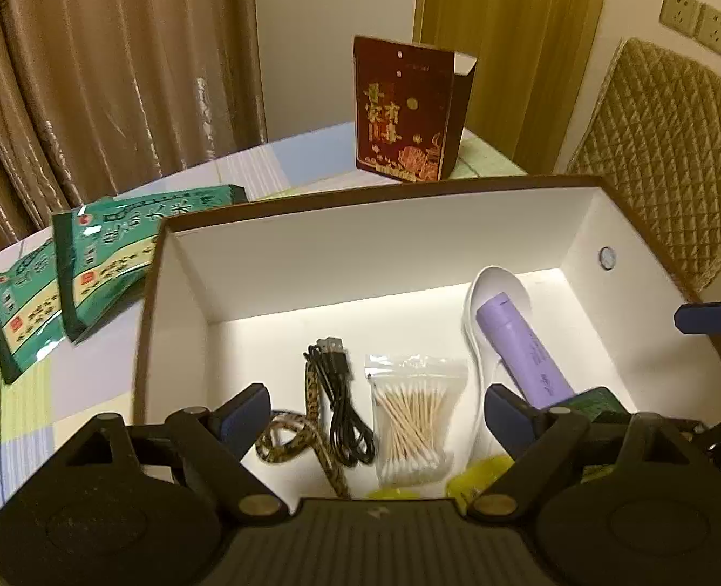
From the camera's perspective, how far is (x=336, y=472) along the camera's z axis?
0.796 feet

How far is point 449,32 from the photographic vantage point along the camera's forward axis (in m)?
0.51

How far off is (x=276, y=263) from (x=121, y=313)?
0.566 ft

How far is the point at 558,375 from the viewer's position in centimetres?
27.8

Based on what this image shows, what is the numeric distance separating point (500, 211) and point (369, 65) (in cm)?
19.9

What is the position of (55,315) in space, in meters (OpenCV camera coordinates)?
(-0.291, 0.022, 0.303)

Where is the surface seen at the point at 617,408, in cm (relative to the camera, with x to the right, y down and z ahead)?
(17.2, 7.9, 22.3)

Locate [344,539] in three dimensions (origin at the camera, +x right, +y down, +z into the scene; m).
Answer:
(-0.003, 0.037, 0.053)

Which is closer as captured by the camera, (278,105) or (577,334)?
(577,334)

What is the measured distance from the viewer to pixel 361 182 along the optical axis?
45.0cm

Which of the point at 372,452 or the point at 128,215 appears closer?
the point at 372,452

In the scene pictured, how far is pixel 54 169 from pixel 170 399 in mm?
1218

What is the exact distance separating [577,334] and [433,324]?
13.4cm

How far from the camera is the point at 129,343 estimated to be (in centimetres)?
30.8

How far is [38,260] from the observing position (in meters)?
0.33

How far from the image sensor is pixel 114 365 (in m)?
0.29

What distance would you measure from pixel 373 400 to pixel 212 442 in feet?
0.64

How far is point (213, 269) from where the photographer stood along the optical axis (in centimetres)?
27.5

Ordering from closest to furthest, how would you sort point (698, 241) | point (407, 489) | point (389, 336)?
point (407, 489) < point (389, 336) < point (698, 241)

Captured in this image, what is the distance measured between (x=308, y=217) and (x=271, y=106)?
109.3 centimetres

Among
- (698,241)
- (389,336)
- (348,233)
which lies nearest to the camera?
(348,233)

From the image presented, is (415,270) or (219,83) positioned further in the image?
(219,83)

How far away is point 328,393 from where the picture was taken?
26.9 cm
